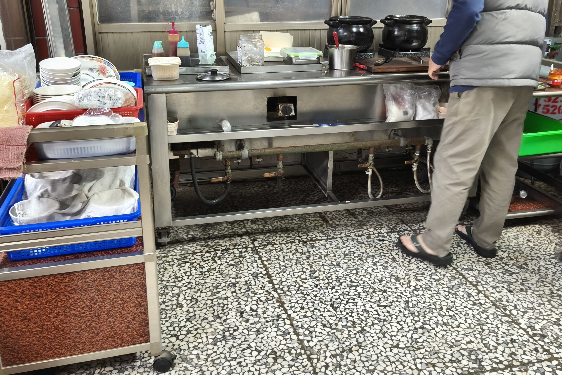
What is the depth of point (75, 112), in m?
1.697
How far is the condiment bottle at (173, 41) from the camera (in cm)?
266.8
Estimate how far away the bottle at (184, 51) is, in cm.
259.6
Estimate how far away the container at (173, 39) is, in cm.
266.8
